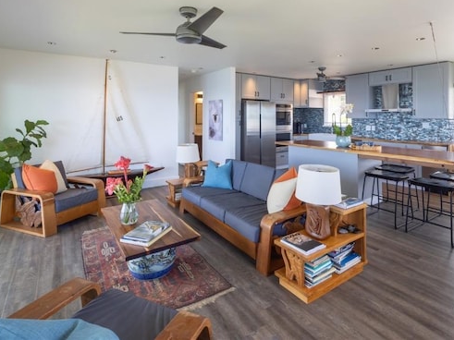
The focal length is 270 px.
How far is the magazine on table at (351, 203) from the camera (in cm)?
256.8
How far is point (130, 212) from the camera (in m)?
2.62
